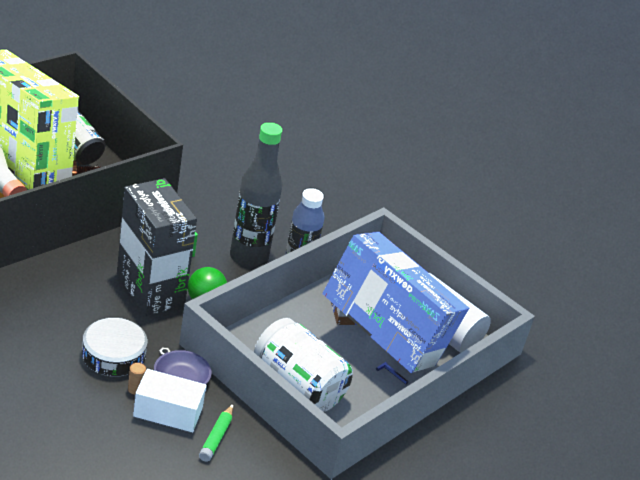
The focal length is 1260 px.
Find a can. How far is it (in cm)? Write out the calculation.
Location: (113, 346)
Opposite edges: (82, 347), (146, 347)
Size in the image = 146 - 82 = 64 px
Physical size ≈ 8.3 cm
Depth = focal length · physical size / size in the image = 1260 · 8.3 / 64 = 163.4 cm
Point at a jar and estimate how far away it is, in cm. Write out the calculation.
Location: (305, 362)
Opposite edges: (267, 329), (344, 394)
Size in the image = √((344 - 267)² + (394 - 329)²) = 101 px
Physical size ≈ 13.4 cm
Depth = focal length · physical size / size in the image = 1260 · 13.4 / 101 = 167.2 cm
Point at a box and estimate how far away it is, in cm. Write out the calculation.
Location: (169, 400)
Opposite edges: (137, 392), (201, 409)
Size in the image = √((201 - 137)² + (409 - 392)²) = 66 px
Physical size ≈ 8.3 cm
Depth = focal length · physical size / size in the image = 1260 · 8.3 / 66 = 158.5 cm
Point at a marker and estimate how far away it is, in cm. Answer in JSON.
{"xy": [216, 435], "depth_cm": 159.8}
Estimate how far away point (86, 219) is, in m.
1.860
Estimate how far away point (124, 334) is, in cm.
168.5
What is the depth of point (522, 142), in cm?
231.0
